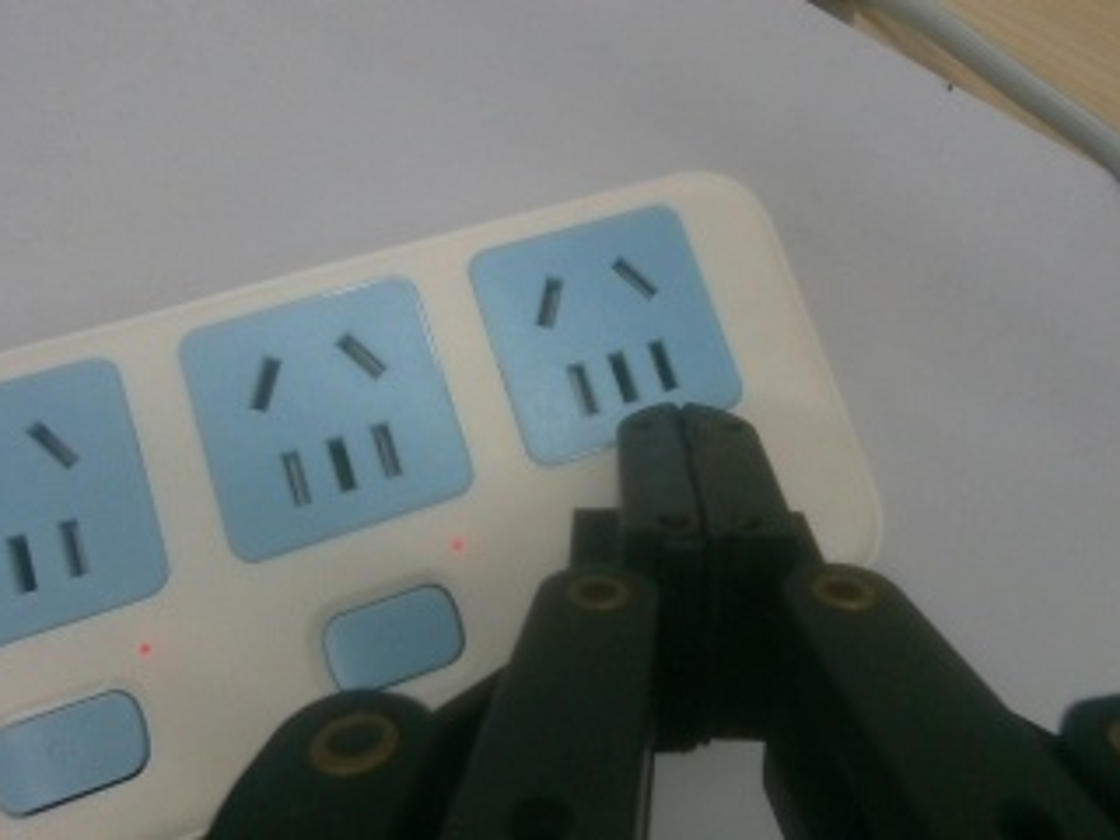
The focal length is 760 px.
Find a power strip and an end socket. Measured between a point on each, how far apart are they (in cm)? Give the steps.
Power strip: pixel (344, 460), depth ≈ 10.5 cm
End socket: pixel (607, 334), depth ≈ 11.3 cm
Offset across the image ≈ 4.1 cm
Depth offset = 11.3 - 10.5 = 0.8 cm
Distance = √(offset across the image² + depth offset²) = √(4.1² + 0.8²) = 4.2 cm
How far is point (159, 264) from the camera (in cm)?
13.6
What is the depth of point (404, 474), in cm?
10.6
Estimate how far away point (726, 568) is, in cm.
7.7
